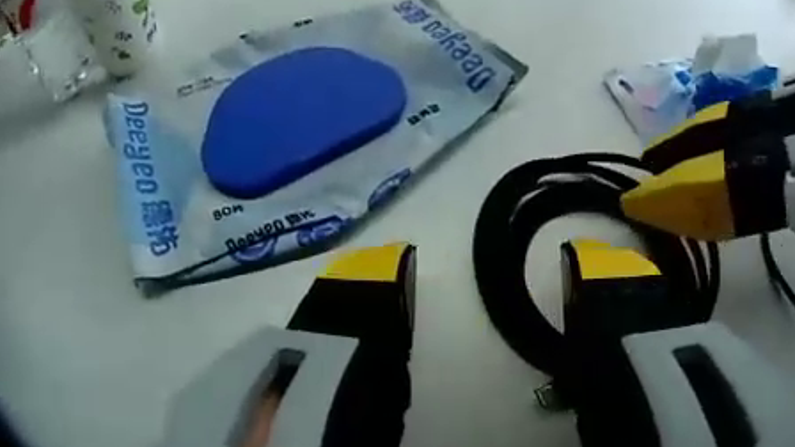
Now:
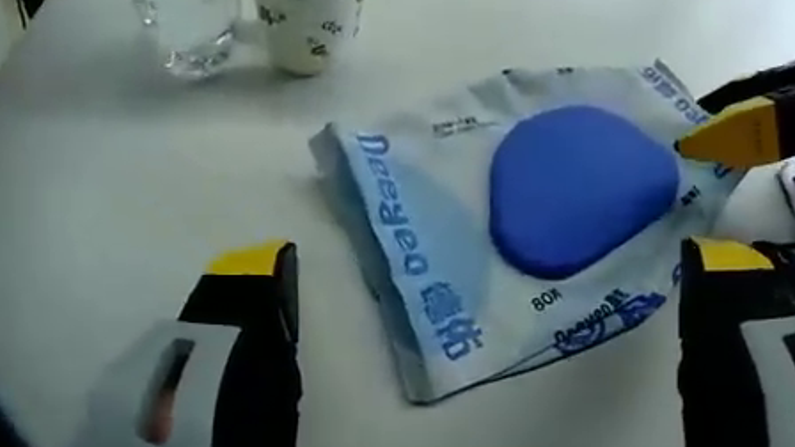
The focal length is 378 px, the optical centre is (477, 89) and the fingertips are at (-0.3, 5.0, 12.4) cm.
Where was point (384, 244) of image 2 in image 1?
[121, 172]
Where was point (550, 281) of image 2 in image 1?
[241, 199]
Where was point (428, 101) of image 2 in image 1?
[180, 72]
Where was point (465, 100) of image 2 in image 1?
[207, 65]
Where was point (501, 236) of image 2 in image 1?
[205, 164]
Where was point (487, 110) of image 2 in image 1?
[224, 70]
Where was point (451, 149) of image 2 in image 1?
[188, 104]
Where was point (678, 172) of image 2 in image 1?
[407, 92]
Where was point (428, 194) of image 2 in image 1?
[168, 138]
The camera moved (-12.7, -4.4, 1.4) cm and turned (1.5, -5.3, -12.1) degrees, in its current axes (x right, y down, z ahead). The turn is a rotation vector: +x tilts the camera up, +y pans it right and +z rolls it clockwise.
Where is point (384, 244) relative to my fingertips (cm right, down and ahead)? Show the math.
Match in image 1: (121, 172)
Lens distortion: too large to triangulate
Depth ≈ 11.3 cm
Right of the camera ≈ -3.0 cm
Down from the camera ≈ 5.0 cm
From the fingertips = (right, down, depth) - fingertips = (-3.0, 5.0, 11.3) - (-0.3, 5.0, 12.4) = (-2.7, 0.0, -1.1) cm
Between the fingers? maybe
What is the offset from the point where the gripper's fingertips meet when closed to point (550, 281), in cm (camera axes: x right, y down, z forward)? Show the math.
Match in image 1: (241, 199)
Lens distortion: too large to triangulate
Depth ≈ 13.1 cm
Right of the camera ≈ 2.9 cm
Down from the camera ≈ 7.4 cm
From the fingertips = (right, down, depth) - fingertips = (2.9, 7.4, 13.1) - (-0.3, 5.0, 12.4) = (3.2, 2.4, 0.7) cm
Between the fingers? no
